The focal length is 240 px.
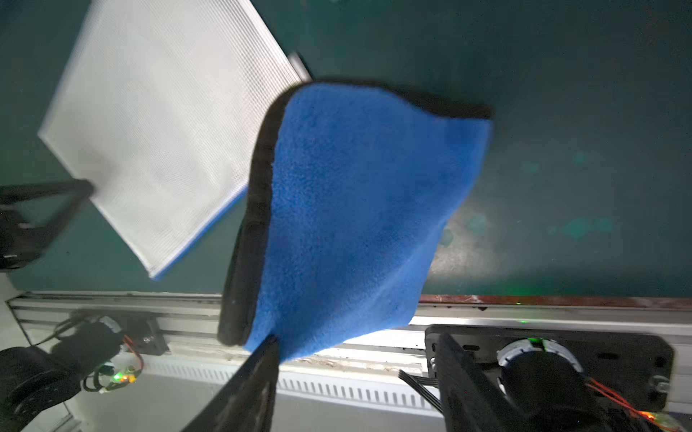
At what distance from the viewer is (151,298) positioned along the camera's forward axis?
36.2 cm

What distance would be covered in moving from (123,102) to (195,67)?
0.353 feet

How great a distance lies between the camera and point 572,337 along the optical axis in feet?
0.702

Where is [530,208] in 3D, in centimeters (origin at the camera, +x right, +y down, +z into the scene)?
(14.9, -0.4, 19.8)

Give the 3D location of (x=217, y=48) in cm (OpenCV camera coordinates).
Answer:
(-12.0, -14.1, 22.2)

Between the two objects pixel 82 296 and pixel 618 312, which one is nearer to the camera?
pixel 618 312

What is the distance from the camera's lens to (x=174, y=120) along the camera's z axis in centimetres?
25.7

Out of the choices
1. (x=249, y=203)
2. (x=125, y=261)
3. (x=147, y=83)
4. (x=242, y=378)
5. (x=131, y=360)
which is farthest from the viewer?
(x=131, y=360)

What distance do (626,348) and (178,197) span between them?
462 millimetres

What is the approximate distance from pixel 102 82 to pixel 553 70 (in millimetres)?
427

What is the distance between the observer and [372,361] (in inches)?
11.32

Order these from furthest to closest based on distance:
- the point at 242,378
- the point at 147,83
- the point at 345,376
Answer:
the point at 345,376, the point at 147,83, the point at 242,378

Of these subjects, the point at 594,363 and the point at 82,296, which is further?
the point at 82,296

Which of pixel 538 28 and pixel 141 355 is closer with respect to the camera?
pixel 538 28

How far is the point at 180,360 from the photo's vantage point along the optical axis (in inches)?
15.32

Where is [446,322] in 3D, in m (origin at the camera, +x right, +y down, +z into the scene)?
(0.098, 0.102, 0.244)

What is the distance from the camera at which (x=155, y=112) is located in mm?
260

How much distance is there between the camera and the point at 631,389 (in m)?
0.213

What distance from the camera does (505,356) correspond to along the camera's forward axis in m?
0.227

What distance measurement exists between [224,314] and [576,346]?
0.289 metres

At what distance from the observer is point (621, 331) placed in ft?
0.665

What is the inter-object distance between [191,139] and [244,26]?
0.392 ft

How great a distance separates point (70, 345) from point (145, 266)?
0.145 m
